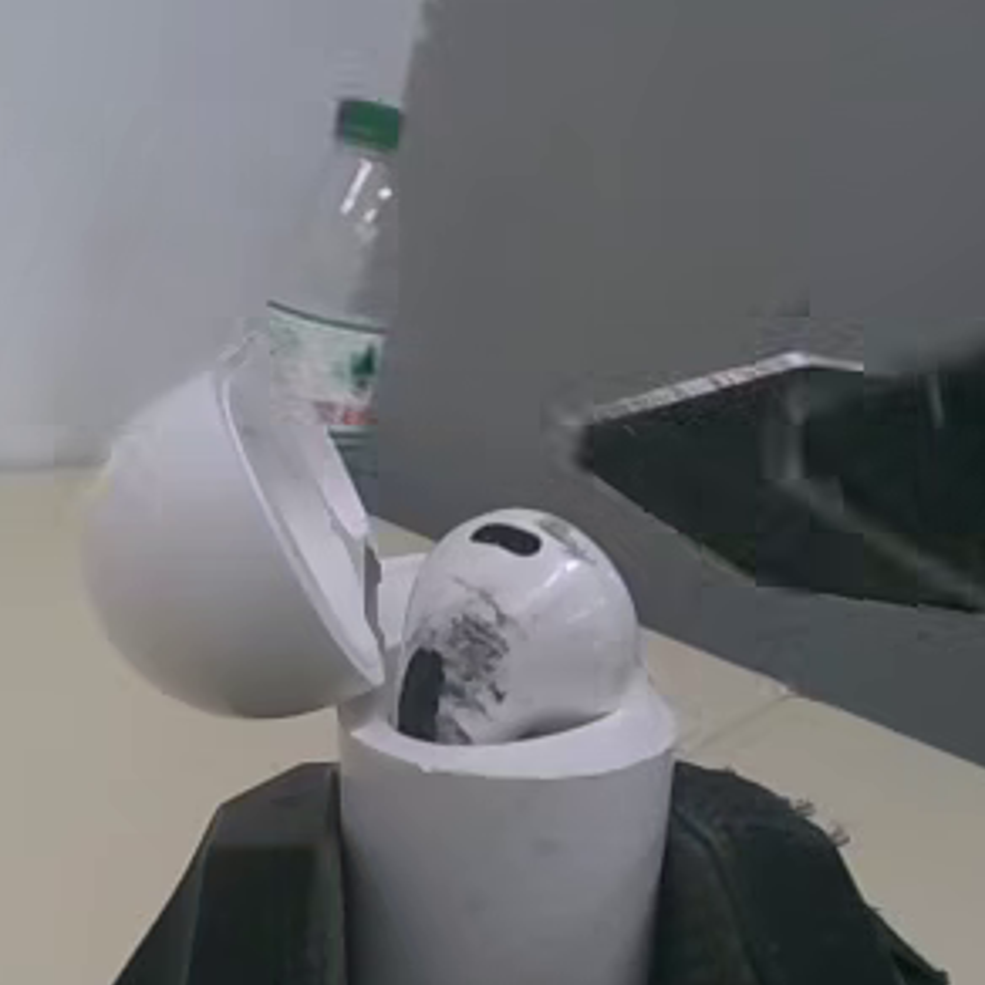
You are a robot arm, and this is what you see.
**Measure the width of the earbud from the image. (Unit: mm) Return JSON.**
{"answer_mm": 13}

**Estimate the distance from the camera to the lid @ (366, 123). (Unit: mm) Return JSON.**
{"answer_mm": 665}

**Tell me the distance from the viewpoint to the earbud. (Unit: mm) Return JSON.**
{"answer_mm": 75}

